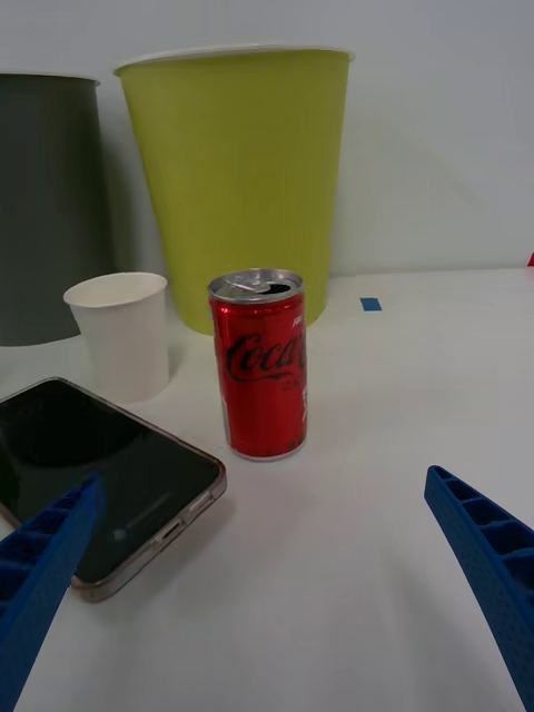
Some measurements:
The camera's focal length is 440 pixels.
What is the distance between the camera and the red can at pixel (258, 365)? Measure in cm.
22.9 cm
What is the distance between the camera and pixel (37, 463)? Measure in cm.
21.6 cm
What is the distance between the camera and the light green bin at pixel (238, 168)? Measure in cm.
33.6 cm
